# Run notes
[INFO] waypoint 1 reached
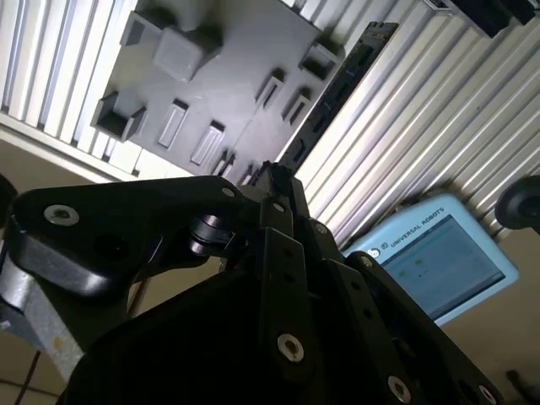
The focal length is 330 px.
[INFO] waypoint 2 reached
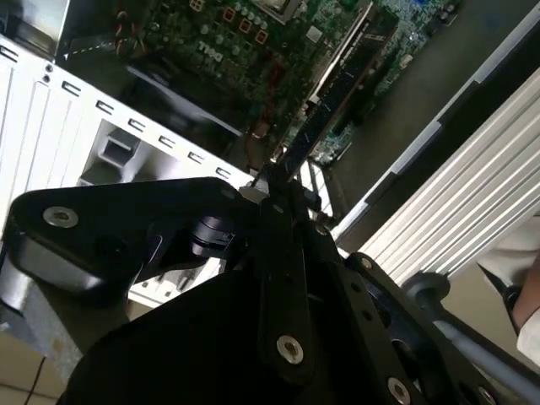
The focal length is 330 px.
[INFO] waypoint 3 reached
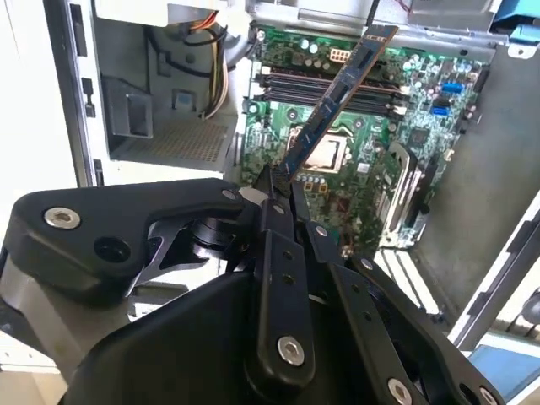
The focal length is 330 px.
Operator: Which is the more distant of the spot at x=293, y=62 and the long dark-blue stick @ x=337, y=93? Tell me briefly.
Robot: That would be the spot at x=293, y=62.
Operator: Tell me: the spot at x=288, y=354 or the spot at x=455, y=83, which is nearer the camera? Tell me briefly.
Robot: The spot at x=288, y=354 is nearer the lens.
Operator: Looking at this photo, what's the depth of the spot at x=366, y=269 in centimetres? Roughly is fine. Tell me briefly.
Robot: 11 cm, roughly.
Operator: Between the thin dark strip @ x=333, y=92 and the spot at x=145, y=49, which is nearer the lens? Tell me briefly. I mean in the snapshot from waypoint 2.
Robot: The thin dark strip @ x=333, y=92 is closest.
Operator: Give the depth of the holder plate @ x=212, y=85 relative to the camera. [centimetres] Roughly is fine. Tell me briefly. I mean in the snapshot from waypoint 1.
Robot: 37 cm, roughly.
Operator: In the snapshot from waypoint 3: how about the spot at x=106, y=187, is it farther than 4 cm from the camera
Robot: yes
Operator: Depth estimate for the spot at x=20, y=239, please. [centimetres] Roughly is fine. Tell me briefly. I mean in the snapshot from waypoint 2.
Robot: Somewhere near 6 cm.
